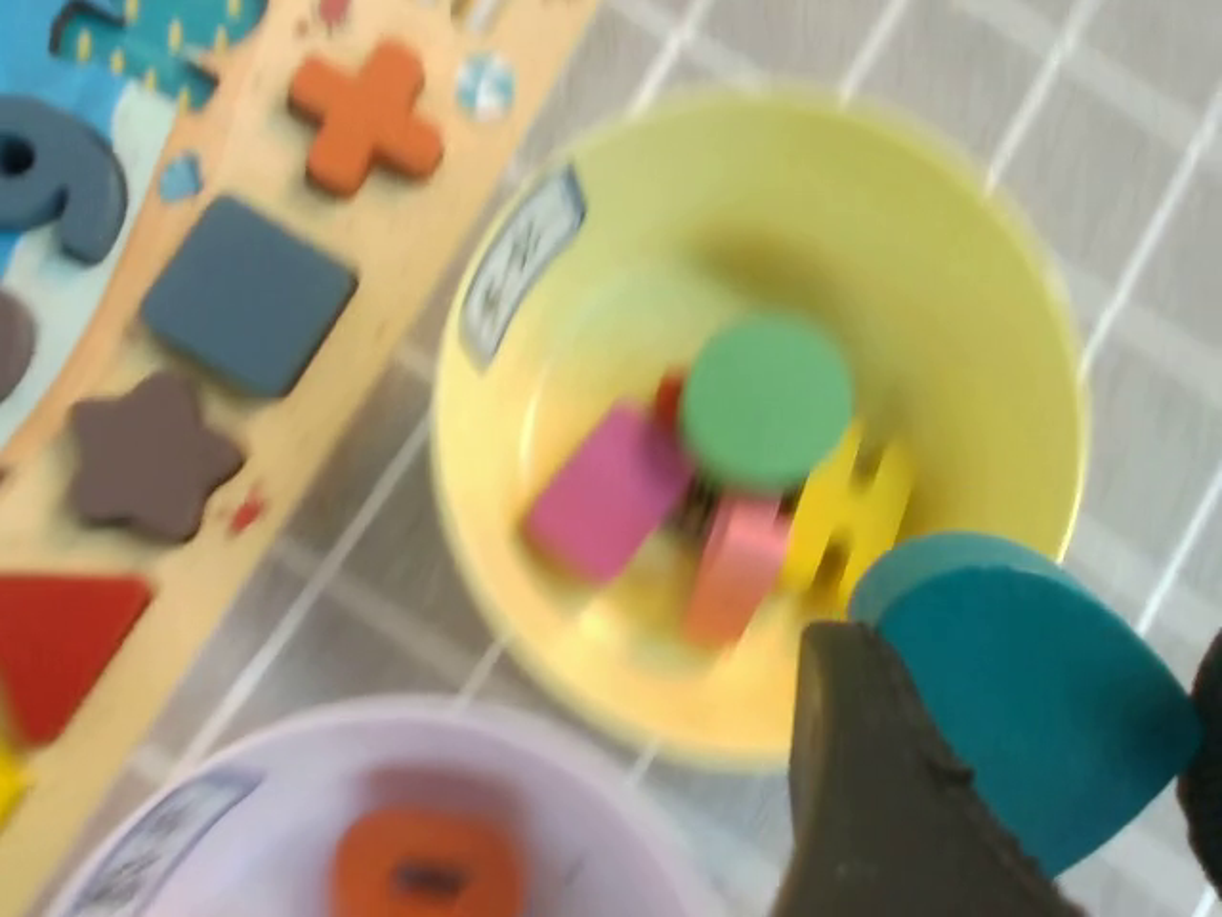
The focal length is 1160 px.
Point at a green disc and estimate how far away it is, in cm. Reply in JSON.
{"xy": [766, 400], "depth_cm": 23.9}
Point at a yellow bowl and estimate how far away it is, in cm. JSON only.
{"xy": [955, 232], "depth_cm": 24.0}
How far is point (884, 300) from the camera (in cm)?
25.8
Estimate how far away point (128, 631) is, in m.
0.236
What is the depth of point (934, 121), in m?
0.283
